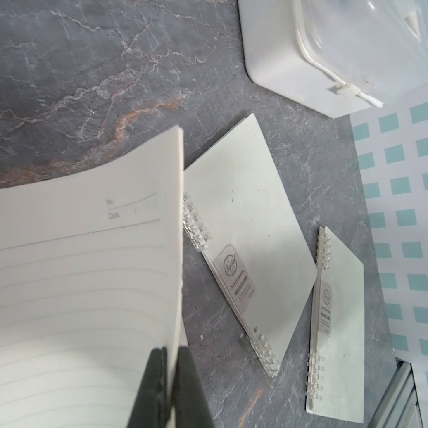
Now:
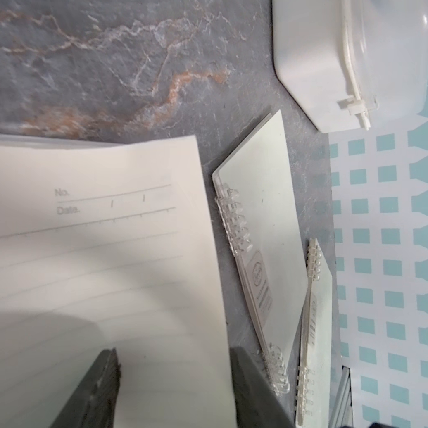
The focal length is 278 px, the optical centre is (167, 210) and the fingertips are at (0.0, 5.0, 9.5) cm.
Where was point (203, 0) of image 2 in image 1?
[148, 47]
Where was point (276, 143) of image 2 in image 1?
[250, 145]
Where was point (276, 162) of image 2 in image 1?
[250, 161]
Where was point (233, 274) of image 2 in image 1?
[202, 266]
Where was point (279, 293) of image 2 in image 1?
[265, 282]
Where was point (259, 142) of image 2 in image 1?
[224, 148]
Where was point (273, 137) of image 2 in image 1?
[244, 139]
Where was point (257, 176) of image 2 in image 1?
[223, 179]
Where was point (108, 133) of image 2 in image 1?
[59, 174]
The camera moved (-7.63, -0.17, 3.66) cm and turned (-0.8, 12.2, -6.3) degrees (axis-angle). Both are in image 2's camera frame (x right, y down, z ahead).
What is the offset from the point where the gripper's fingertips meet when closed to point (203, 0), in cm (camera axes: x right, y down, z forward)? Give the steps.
Same point in image 1: (148, 47)
Lens distortion: small
Without the rotation = (148, 47) rotated by (0.8, -12.2, 6.3) degrees = (106, 32)
Disparity in x = 106 − 203 = -97 px
Pixels from centre = 106 − 167 = -61 px
Depth = (focal length × move right − pixels from centre × move ahead) / disparity = (278 × (-7.63) − (-61) × 3.66) / (-97) = (-2121.14 − (-223.26)) / (-97) = -1897.88 / (-97) = 19.6 cm
Right of the camera ≈ 2.5 cm
Down from the camera ≈ -13.9 cm
From the fingertips = (right, down, depth) − fingertips = (2.5, -13.9, 19.6) − (0.0, 5.0, 9.5) = (2.5, -18.9, 10.1) cm
Between the fingers? no
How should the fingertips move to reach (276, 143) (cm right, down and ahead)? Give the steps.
Same point in image 1: (250, 145)
Lens distortion: small
Without the rotation = (250, 145) rotated by (0.8, -12.2, 6.3) degrees = (195, 150)
Disparity in x = 195 − 276 = -81 px
Pixels from centre = 195 − 167 = 28 px
Depth = (focal length × move right − pixels from centre × move ahead) / disparity = (278 × (-7.63) − 28 × 3.66) / (-81) = (-2121.14 − 102.48) / (-81) = -2223.62 / (-81) = 27.5 cm
Right of the camera ≈ 10.8 cm
Down from the camera ≈ -6.1 cm
From the fingertips = (right, down, depth) − fingertips = (10.8, -6.1, 27.5) − (0.0, 5.0, 9.5) = (10.8, -11.1, 18.0) cm
Between the fingers? no
